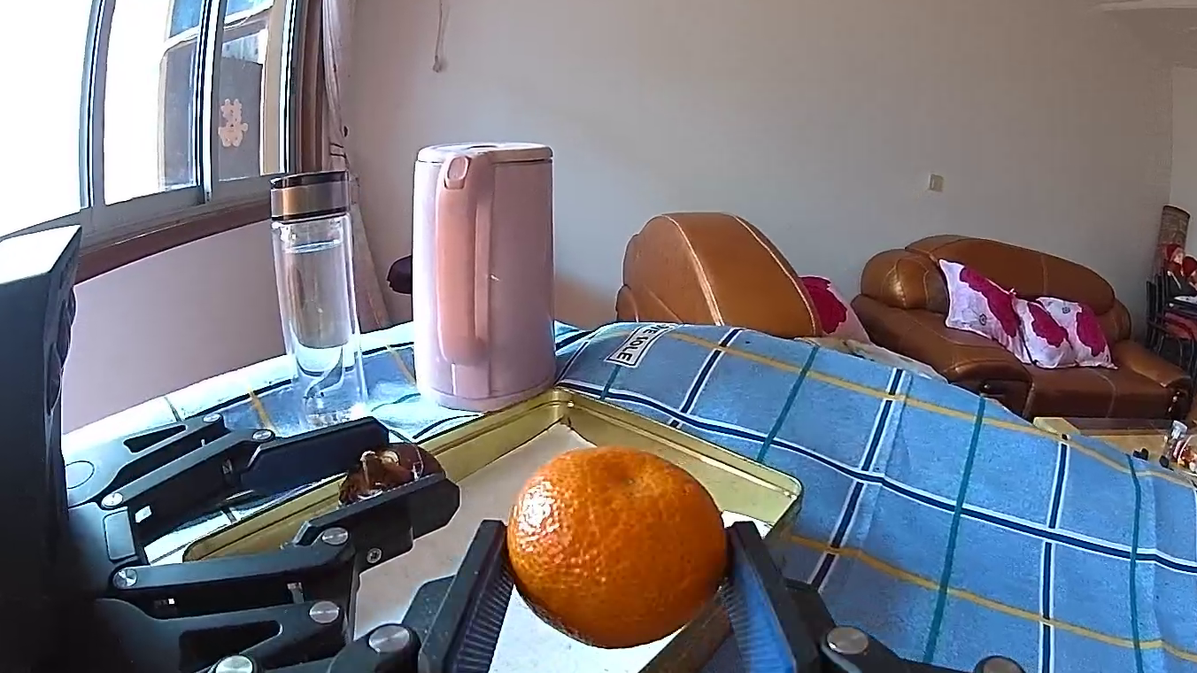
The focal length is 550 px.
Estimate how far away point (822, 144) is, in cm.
229.2
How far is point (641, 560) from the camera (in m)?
0.10
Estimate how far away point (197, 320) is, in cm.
123.1
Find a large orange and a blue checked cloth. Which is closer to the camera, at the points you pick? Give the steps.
Large orange: pixel (614, 537), depth ≈ 9.8 cm
Blue checked cloth: pixel (959, 533), depth ≈ 30.9 cm
Compare the depths: 9.8 < 30.9
Closer to the camera: large orange
